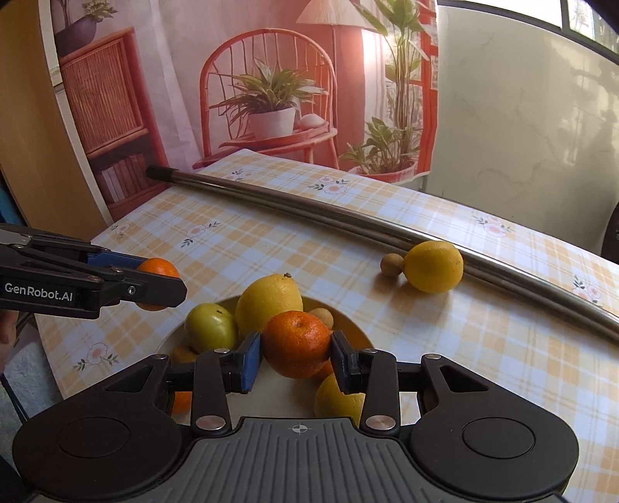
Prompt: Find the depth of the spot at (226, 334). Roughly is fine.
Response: 0.23 m.

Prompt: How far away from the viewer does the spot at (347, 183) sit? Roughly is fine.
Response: 0.48 m.

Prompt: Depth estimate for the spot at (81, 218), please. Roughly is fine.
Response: 0.98 m.

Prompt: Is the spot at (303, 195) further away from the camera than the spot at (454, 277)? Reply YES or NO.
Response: YES.

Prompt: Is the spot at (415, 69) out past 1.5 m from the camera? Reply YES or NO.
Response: NO.

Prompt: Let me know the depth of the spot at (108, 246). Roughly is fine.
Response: 0.42 m.

